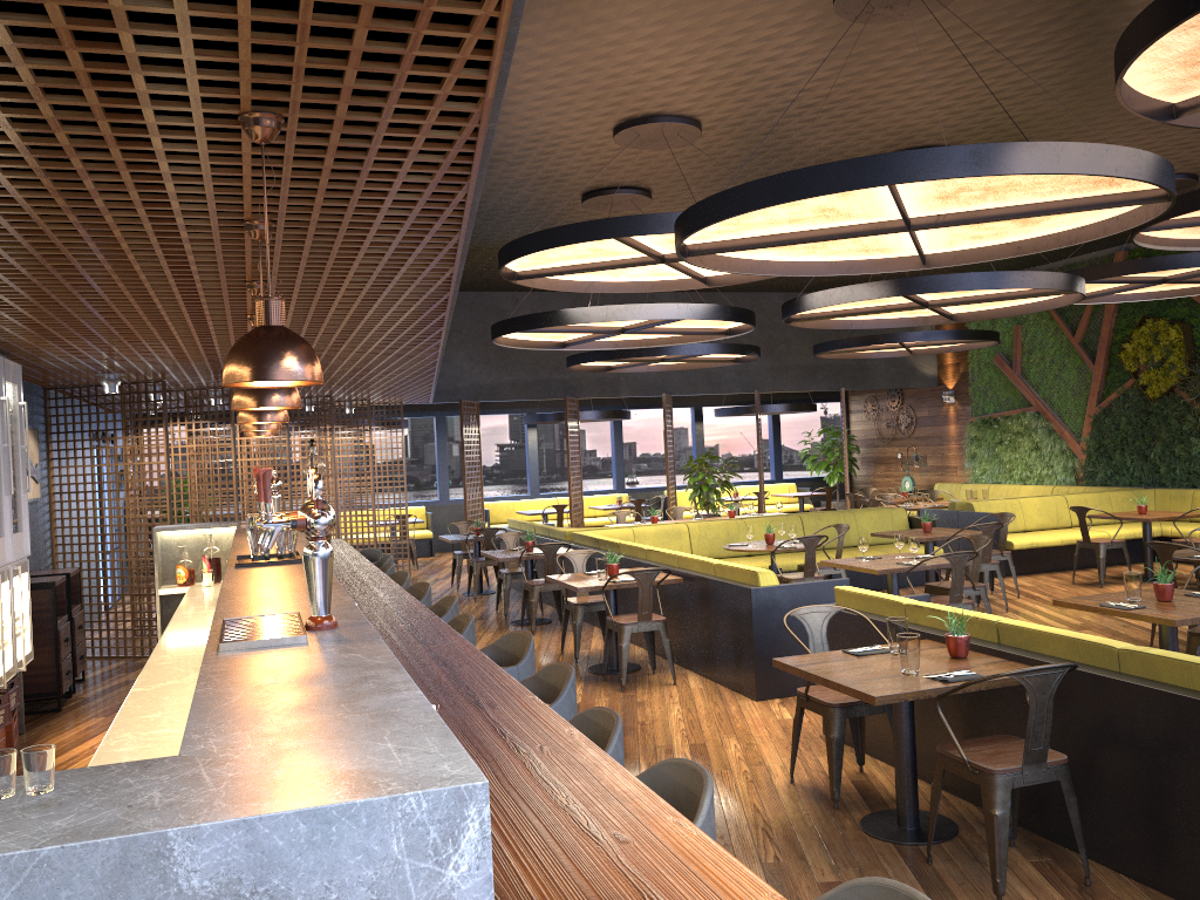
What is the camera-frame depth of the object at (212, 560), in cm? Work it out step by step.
Opposite edges: (210, 533), (213, 583)
True size across the view ≈ 38.5 cm
Size in pixels = √((213 − 210)² + (583 − 533)²) = 50 px
Focal length ≈ 1040 px
Depth = focal length × true size / size in pixels = 1040 × 38.5 / 50 = 800.8 cm
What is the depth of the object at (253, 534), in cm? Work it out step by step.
Opposite edges: (253, 513), (253, 559)
True size across the view ≈ 21.0 cm
Size in pixels = 559 − 513 = 46 px
Depth = focal length × true size / size in pixels = 1040 × 21.0 / 46 = 474.8 cm
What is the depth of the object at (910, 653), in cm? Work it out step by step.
Opposite edges: (909, 631), (909, 676)
True size across the view ≈ 19.7 cm
Size in pixels = 676 − 631 = 45 px
Depth = focal length × true size / size in pixels = 1040 × 19.7 / 45 = 455.3 cm
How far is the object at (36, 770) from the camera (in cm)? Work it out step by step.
Opposite edges: (38, 744), (38, 795)
True size across the view ≈ 6.9 cm
Size in pixels = 795 − 744 = 51 px
Depth = focal length × true size / size in pixels = 1040 × 6.9 / 51 = 140.7 cm
